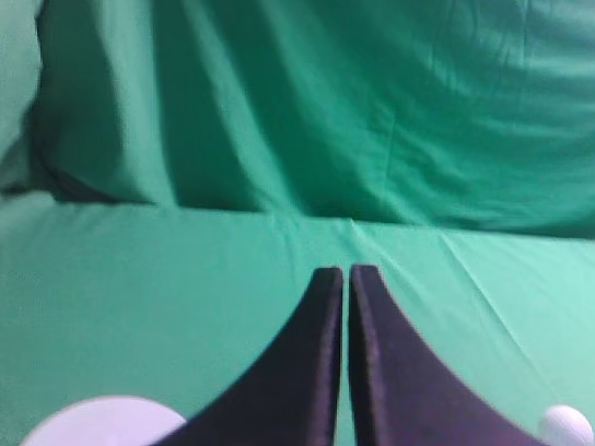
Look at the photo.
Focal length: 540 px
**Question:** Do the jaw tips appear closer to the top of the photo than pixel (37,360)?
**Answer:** yes

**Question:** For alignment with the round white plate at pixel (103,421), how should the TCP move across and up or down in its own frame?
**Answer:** left 16.3 cm; down 22.0 cm

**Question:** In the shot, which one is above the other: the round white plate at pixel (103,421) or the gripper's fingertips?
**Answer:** the gripper's fingertips

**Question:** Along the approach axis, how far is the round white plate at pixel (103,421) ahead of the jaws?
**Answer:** 17.7 cm

